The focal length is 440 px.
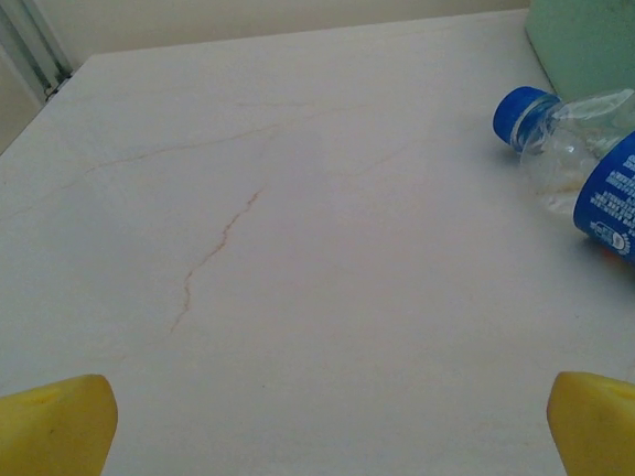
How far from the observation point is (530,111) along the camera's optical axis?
0.215 m

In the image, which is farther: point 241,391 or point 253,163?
point 253,163

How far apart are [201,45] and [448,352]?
1.206 ft

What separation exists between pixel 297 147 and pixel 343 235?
0.084m

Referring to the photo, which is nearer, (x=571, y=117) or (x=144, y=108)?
(x=571, y=117)

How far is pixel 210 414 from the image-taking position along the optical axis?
16.7 cm

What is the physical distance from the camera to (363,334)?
0.181m

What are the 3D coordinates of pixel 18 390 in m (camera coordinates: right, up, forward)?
(-0.128, -0.065, 0.185)

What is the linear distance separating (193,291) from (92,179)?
13.3 centimetres

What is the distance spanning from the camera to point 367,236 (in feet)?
0.714

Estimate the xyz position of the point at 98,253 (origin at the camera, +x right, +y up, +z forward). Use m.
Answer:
(-0.119, -0.009, 0.235)

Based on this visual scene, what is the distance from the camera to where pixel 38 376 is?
7.42 inches

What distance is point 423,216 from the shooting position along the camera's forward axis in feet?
0.726

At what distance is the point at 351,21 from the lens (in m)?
0.413

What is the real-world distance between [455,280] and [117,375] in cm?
15.2

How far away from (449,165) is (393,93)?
89 mm

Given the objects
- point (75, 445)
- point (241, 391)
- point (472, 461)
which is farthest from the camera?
point (241, 391)

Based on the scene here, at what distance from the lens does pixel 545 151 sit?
0.211m

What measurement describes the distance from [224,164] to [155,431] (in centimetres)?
16.3

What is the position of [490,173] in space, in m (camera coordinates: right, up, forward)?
(0.095, 0.035, 0.236)

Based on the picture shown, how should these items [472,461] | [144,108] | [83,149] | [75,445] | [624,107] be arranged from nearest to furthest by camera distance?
[75,445], [472,461], [624,107], [83,149], [144,108]

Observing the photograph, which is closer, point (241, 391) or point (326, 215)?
point (241, 391)

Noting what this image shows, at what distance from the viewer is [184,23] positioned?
16.62 inches
